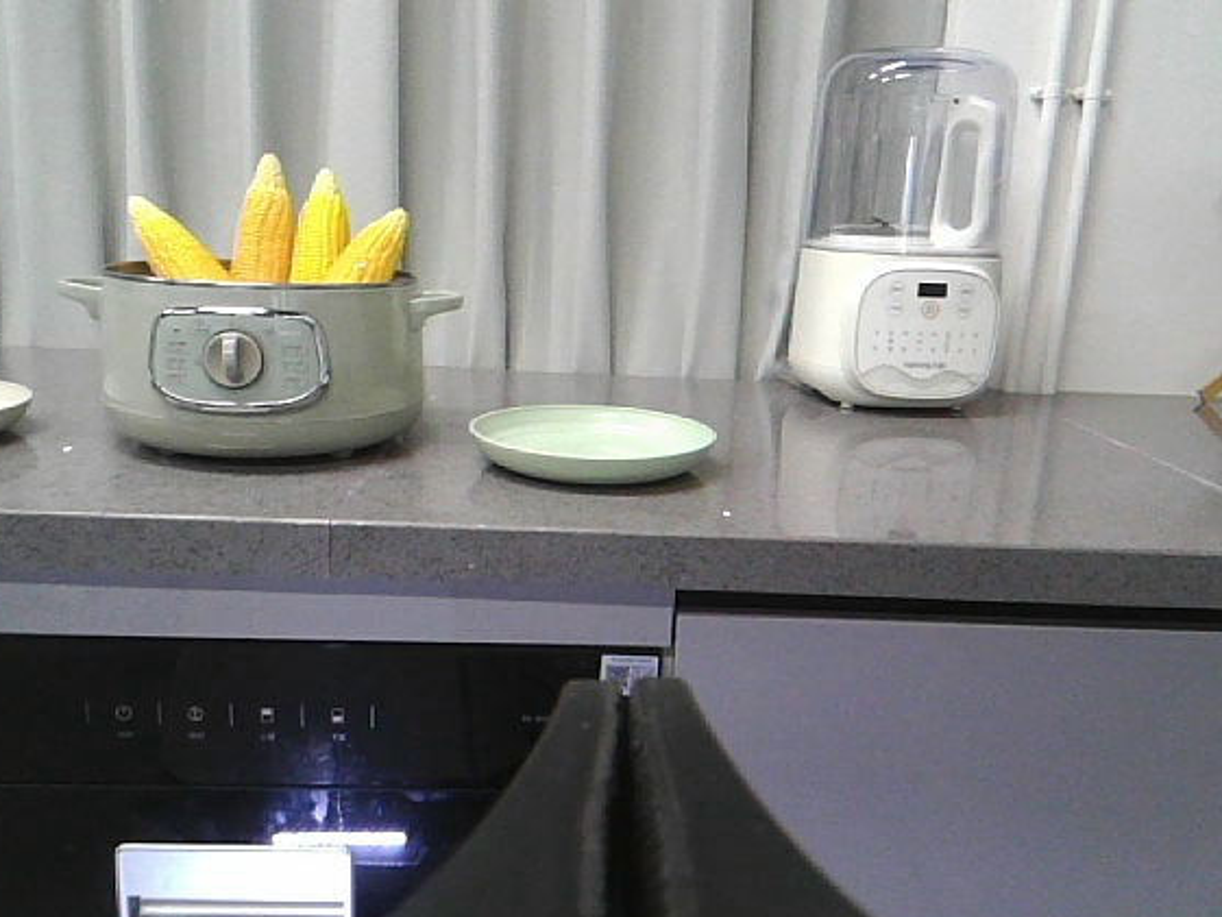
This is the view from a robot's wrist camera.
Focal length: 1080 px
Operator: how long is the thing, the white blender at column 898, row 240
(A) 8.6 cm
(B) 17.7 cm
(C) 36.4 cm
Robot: (C) 36.4 cm
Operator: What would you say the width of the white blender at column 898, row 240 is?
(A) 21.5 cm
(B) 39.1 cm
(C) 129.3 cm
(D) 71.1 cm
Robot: (A) 21.5 cm
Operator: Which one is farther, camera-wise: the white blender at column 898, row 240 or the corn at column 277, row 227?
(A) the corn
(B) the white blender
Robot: (B) the white blender
